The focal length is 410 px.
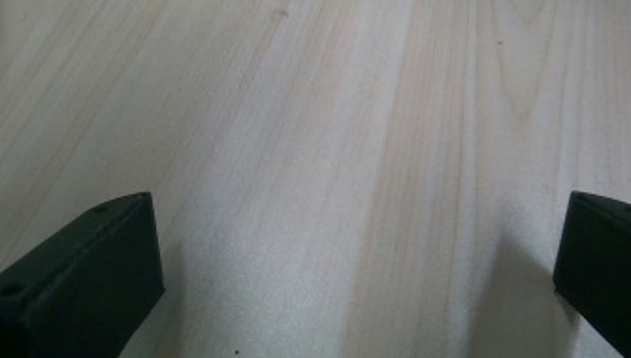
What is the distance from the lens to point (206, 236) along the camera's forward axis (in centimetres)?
10.1

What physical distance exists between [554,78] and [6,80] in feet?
0.550

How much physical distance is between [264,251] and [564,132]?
0.091 meters

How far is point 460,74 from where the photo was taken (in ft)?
0.412

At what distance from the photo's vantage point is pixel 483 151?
11.3 cm

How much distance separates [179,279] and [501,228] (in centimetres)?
8.0

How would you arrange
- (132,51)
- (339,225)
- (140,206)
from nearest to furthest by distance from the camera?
1. (140,206)
2. (339,225)
3. (132,51)

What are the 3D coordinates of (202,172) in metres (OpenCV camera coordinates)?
(-0.030, -0.002, 0.109)

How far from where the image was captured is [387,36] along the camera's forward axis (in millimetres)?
133

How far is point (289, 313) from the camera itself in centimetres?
9.3

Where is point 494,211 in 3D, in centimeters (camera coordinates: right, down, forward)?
(4.6, 0.8, 10.5)

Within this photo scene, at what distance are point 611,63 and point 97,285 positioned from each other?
0.153m

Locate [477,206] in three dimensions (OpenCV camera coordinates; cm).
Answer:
(4.2, 0.7, 10.5)

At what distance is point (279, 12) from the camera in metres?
0.137

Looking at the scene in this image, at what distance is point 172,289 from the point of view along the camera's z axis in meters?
0.095

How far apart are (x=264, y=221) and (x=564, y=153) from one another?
84mm

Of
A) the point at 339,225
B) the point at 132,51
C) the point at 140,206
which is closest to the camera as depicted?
the point at 140,206

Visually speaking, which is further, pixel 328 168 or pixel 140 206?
pixel 328 168

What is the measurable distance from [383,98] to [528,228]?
0.053 m

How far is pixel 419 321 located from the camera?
3.63 inches

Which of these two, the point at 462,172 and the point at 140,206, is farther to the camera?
the point at 462,172

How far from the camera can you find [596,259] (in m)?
0.069
